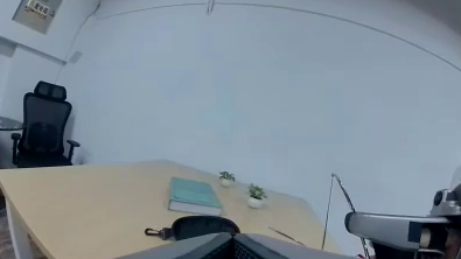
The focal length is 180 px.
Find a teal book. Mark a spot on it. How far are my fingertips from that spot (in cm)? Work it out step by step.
Where the fingertips would meet: pixel (244, 226), depth ~ 11.0 cm
Teal book: pixel (189, 195), depth ~ 56.8 cm
Forward = object depth - fingertip depth = 56.8 - 11.0 = 45.8 cm
Right of the fingertips ~ -15.2 cm
Down from the fingertips ~ 11.4 cm
Straight-line distance = sqrt(forward**2 + right**2 + down**2) = sqrt(45.8**2 + (-15.2)**2 + 11.4**2) = 49.6 cm
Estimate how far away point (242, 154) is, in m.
1.205
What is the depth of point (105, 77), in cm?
151.5
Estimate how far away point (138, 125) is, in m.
1.398
